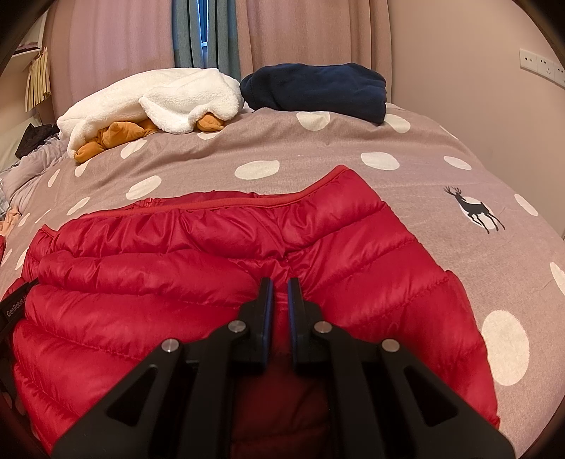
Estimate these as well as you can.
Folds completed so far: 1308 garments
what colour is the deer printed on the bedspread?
The deer is black.
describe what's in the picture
A black two-fingered gripper is over a red quilted, puffy item on a bed with a spotted cover, with a white fleecy item and a folded navy item further back.
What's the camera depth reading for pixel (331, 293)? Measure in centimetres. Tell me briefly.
About 10.9 cm.
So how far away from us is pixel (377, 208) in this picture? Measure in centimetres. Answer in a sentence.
I'd estimate 13.7 cm.
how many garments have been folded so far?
1308 garments have been folded so far.
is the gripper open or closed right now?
It looks nearly closed, with just a narrow gap between the black fingertips.
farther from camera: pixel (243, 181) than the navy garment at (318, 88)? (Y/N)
N
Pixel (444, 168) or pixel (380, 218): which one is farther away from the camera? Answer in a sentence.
My answer is pixel (444, 168).
